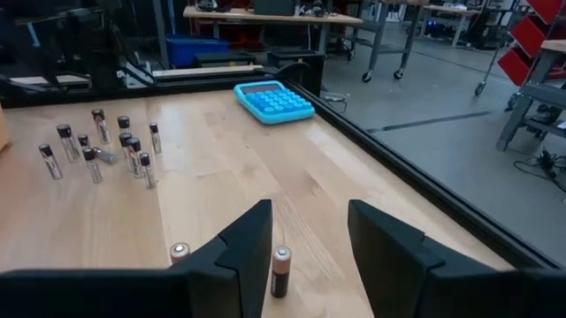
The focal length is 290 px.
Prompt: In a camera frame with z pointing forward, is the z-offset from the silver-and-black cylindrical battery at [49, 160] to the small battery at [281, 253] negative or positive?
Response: negative

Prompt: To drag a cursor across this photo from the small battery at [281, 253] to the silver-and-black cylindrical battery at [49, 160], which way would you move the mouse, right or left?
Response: left

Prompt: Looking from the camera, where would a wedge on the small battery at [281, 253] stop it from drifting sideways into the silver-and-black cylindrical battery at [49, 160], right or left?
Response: left

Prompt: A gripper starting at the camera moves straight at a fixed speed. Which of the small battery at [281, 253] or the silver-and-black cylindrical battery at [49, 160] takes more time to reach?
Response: the silver-and-black cylindrical battery

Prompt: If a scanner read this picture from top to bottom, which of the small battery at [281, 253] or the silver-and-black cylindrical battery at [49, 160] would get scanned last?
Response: the small battery

